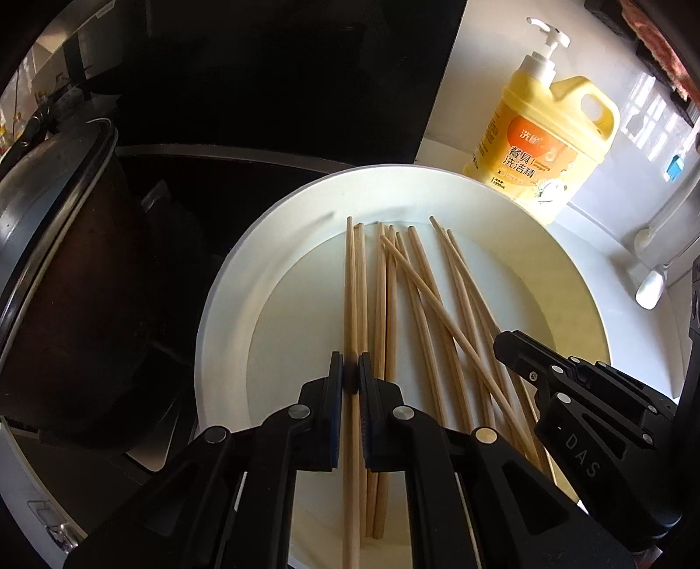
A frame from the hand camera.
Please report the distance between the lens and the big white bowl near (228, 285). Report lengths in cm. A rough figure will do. About 13 cm.
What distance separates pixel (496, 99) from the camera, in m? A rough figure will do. About 0.22 m.
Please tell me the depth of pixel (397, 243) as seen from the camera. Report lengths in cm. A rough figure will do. About 22 cm.
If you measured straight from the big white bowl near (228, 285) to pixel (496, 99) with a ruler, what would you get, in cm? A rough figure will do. About 35 cm.
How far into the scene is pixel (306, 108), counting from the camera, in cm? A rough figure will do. About 23 cm.
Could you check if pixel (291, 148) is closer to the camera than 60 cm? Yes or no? Yes.
